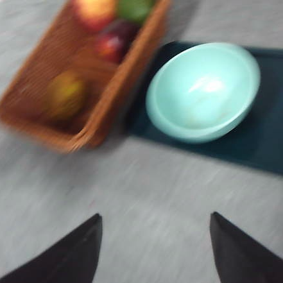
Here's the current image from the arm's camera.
1. The bowl at 203,89 sideways from the fingers: how far?
right: 64mm
2. how far do I still have to push forward to be even with the golden oval fruit at 67,95
around 323mm
3. Identify whether the golden oval fruit at 67,95 is left or right of the gripper in the image.
left
4. Estimate how much forward motion is left before the fingertips draw even with the bowl at 203,89.
around 282mm
